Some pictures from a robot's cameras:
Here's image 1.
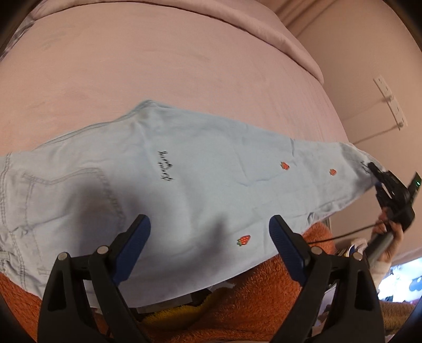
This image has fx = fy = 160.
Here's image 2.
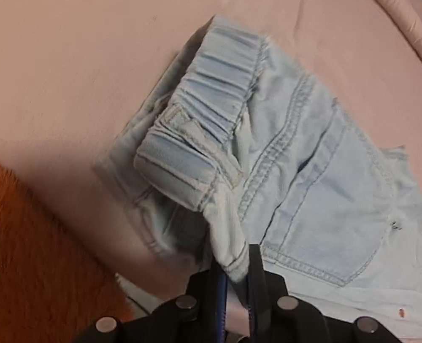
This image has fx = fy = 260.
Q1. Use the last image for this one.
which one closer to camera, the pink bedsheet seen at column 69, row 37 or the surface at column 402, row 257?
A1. The nearer one is the pink bedsheet seen at column 69, row 37.

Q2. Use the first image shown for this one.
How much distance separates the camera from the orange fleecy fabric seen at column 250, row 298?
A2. I'd estimate 21.2 centimeters.

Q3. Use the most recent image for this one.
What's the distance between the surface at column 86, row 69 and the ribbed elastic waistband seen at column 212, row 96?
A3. Somewhere around 9.2 centimeters.

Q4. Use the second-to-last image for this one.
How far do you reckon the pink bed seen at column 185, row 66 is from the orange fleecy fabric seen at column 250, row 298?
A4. Looks like 42.0 centimeters.

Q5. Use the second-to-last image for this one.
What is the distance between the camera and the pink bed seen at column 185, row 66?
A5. The depth is 23.2 centimeters.

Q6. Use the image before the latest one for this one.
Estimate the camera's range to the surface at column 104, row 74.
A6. Estimated at 16.1 centimeters.

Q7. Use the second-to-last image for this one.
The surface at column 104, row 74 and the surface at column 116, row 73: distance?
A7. Around 1.9 centimeters, point to point.

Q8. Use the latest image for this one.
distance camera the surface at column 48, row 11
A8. Depth: 14.3 centimeters.

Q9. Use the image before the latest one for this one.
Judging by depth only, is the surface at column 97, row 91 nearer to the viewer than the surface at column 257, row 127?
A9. yes

